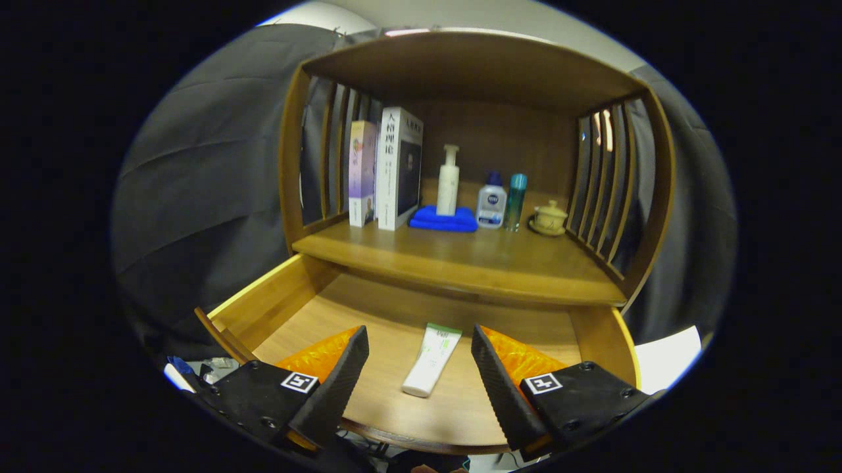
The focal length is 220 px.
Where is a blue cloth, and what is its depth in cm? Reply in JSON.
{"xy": [428, 221], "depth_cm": 40.6}
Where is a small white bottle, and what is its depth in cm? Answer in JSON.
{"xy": [448, 173], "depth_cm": 41.8}
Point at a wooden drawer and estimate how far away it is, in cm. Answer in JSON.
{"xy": [314, 297], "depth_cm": 34.3}
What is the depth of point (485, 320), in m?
0.319
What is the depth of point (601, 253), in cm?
29.1
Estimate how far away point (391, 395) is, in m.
0.192
